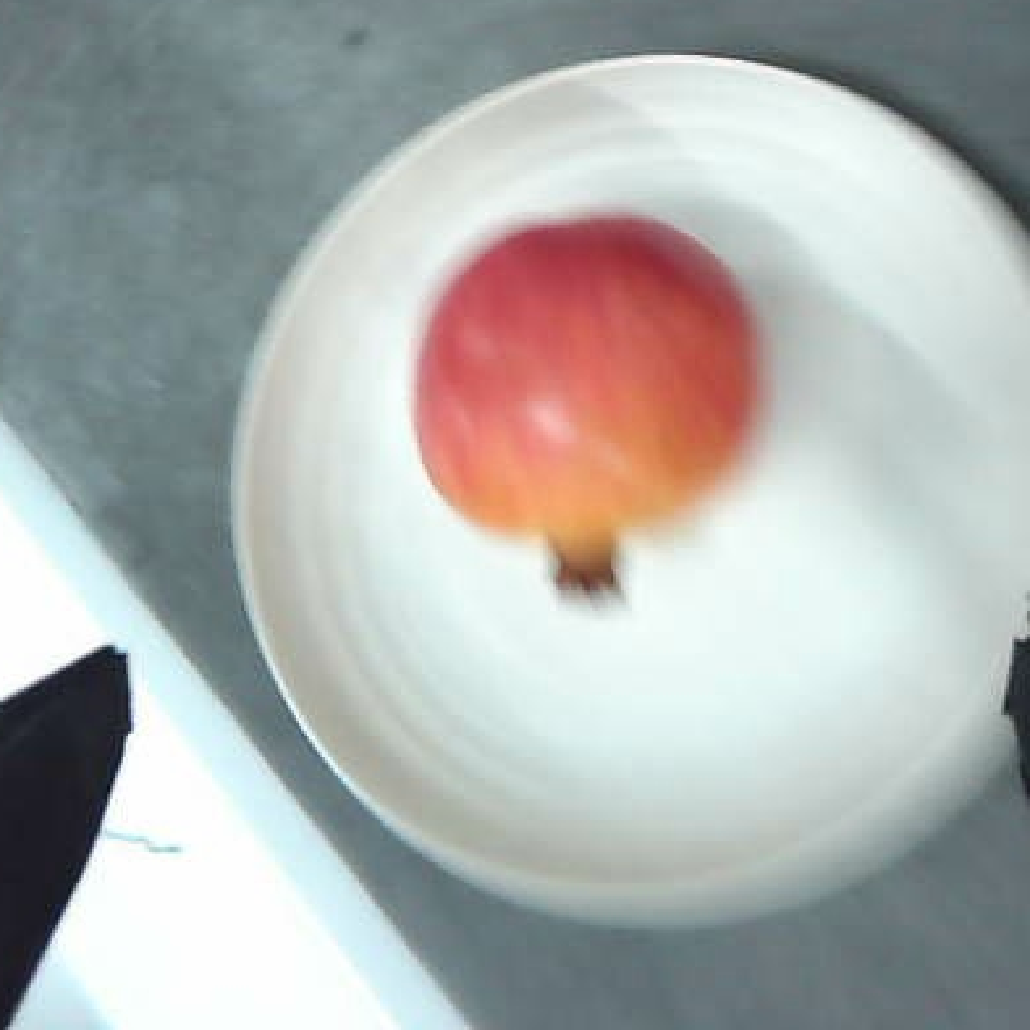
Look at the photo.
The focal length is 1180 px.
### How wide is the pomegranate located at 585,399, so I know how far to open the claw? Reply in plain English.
Something like 77 mm.

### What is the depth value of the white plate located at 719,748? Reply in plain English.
I'd estimate 282 mm.

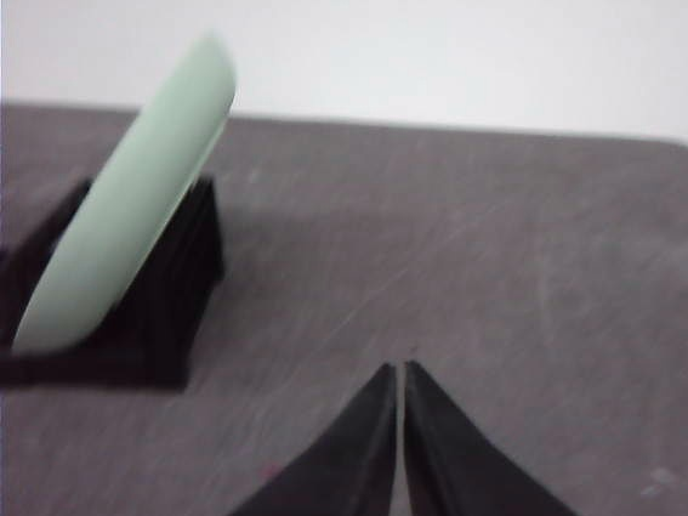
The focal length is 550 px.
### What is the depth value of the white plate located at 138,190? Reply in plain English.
I'd estimate 221 mm.

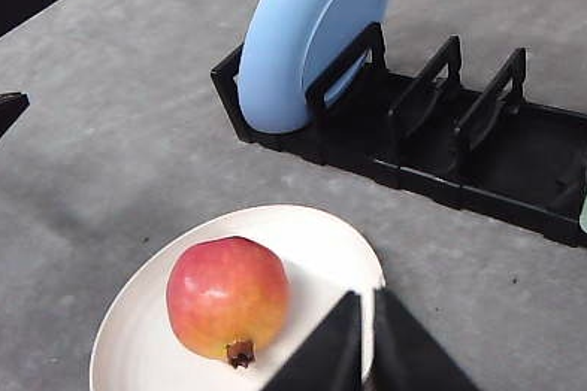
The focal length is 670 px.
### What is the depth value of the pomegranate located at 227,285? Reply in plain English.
I'd estimate 412 mm.

